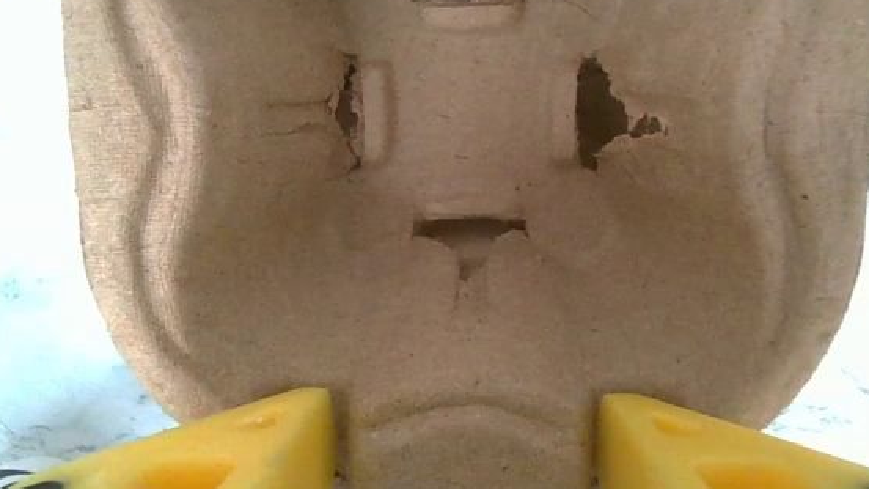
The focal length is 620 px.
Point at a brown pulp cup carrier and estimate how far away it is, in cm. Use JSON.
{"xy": [472, 106], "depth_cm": 14.0}
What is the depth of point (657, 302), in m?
0.098
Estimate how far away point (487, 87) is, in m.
0.139
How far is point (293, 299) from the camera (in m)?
0.099
